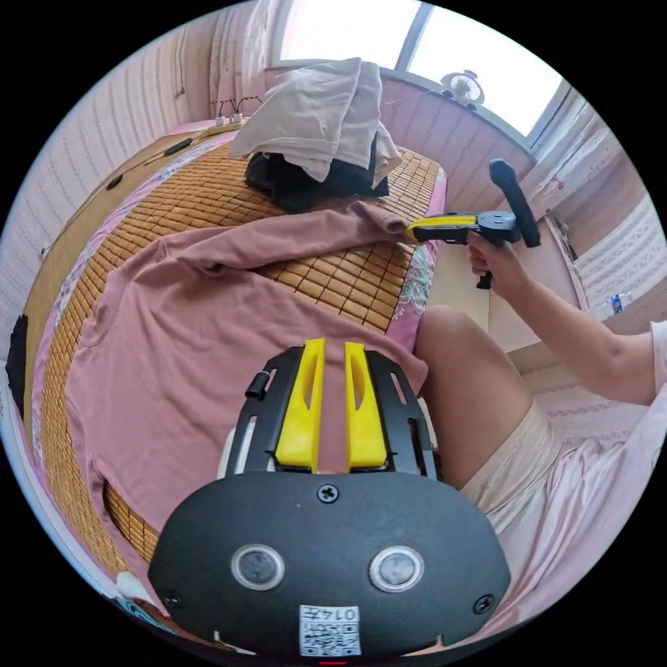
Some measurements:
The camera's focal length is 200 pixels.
Is the point at (331, 310) or the point at (381, 453) the nearer one? Answer in a sentence.
Answer: The point at (381, 453) is closer to the camera.
Camera-to-point at (178, 278) range? Measure in cm. Answer in a sentence.
Answer: The depth is 27.6 centimeters.
What's the distance from my viewpoint to the point at (338, 342)? Measure in cm. Tell me briefly.
Answer: Maybe 30.2 centimeters.
Say whether the point at (230, 261) is located less than 70 centimeters from the camera that shot this. Write 1 for yes and 0 for no.
Answer: 1
How far away from the viewer does the point at (483, 352) sit? Measure in cm. Answer in a sentence.
Answer: The point at (483, 352) sits about 28.1 centimeters away.
how far away is the point at (230, 261) from the point at (483, 352)
Measure in cm. Answer in a sentence.
Answer: I get 46.2 centimeters.
